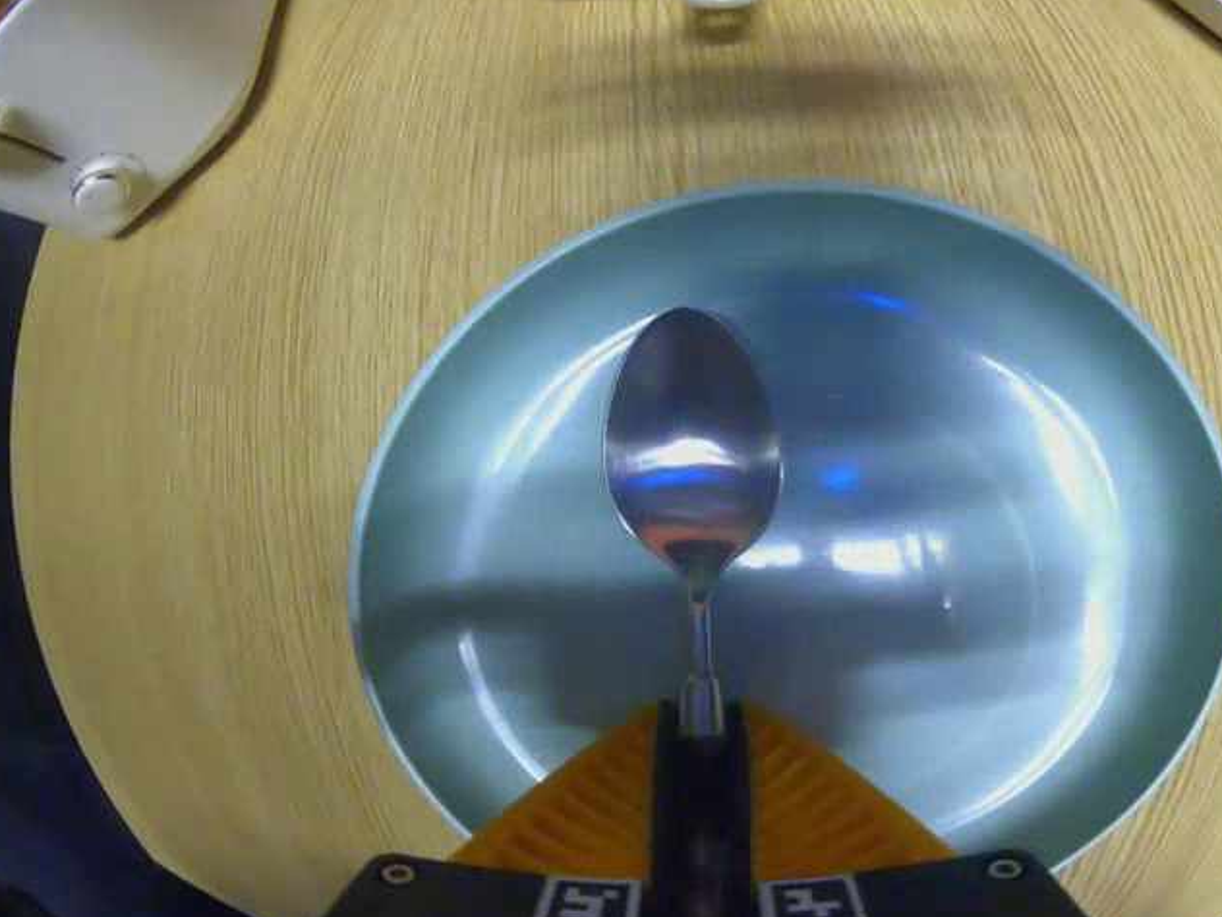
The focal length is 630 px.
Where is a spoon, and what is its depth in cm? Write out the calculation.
Pixel: (693, 443)
Edge pixels: (625, 523), (766, 523)
Span in pixels = 766 - 625 = 141 px
True span ≈ 3.1 cm
Depth = focal length * true span / span in pixels = 630 * 3.1 / 141 = 13.9 cm
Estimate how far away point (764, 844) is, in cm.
8.1
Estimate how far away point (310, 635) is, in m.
0.175
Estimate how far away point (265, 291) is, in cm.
18.1
